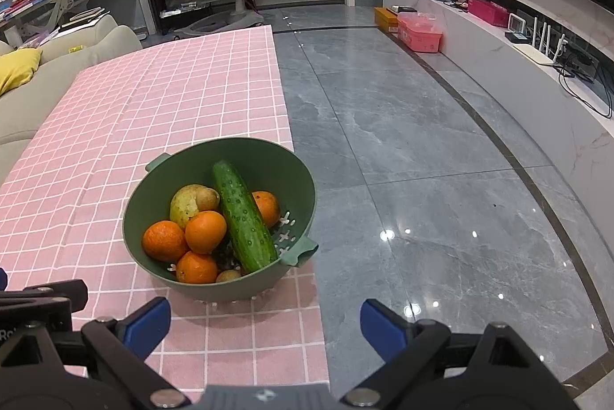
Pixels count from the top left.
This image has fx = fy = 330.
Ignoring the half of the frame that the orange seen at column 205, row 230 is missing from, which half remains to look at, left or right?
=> Left
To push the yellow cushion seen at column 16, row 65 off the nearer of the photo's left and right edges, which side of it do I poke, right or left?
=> Right
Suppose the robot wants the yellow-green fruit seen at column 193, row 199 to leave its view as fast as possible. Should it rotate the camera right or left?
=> Right
